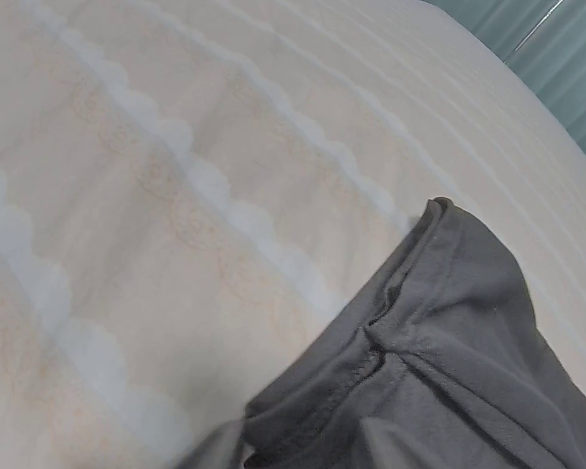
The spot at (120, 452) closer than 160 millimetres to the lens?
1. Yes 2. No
1

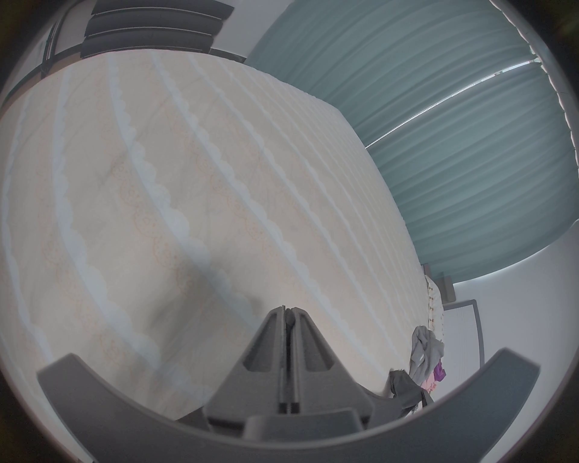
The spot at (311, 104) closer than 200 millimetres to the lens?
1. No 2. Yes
1

